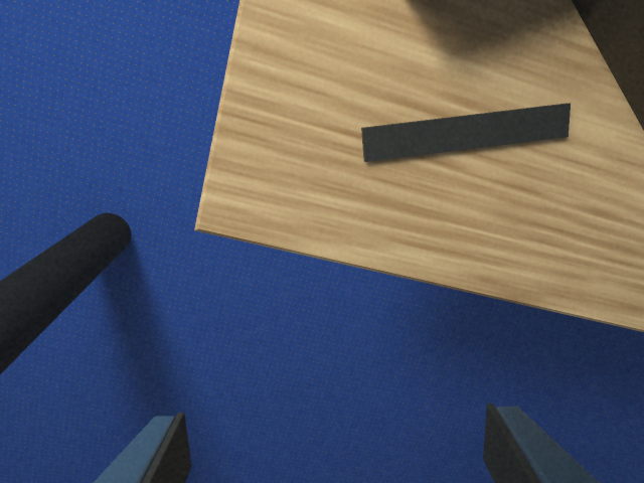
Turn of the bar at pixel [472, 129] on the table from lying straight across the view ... 6 degrees
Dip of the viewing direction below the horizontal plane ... 71 degrees
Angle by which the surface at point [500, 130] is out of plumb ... 90 degrees
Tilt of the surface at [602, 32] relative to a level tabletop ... 90 degrees
